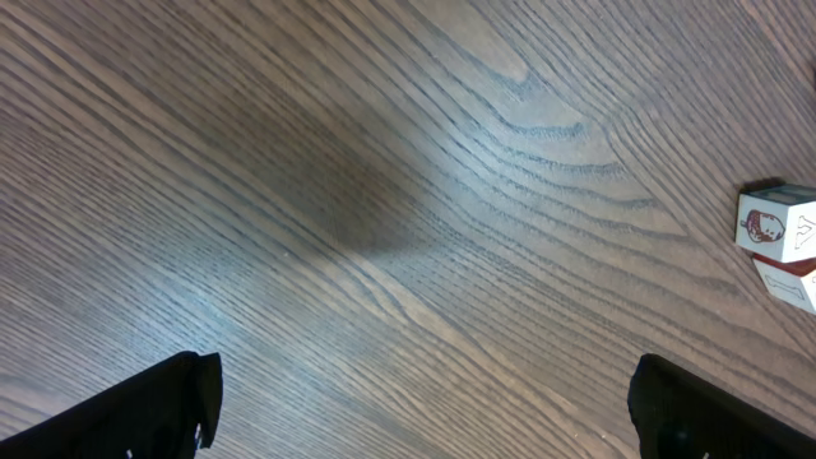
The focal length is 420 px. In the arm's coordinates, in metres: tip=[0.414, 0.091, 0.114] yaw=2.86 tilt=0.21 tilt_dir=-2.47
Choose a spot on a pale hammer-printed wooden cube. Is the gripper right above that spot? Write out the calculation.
Pale hammer-printed wooden cube: at (778, 209)
Where the gripper would land: (379, 228)
Gap right in the picture ≈ 0.199 m
Gap up in the picture ≈ 0.013 m
Picture right, in the arm's axes = (cos(yaw), sin(yaw)) = (cos(2.86), sin(2.86)) = (-0.961, 0.278)
Picture up, in the arm's axes = (-sin(yaw), cos(yaw)) = (-0.278, -0.961)
Move = gap right × picture right + gap up × picture up = 0.199 × (-0.961, 0.278) + 0.013 × (-0.278, -0.961) = (-0.195, 0.043) m
New position = tip + move = (0.414, 0.091) + (-0.195, 0.043) = (0.219, 0.134) m
Length of the move = √((-0.195)² + 0.043²) = 0.200 m
Lined up (within 0.02 m)? 0.200 ≥ 0.02, so no
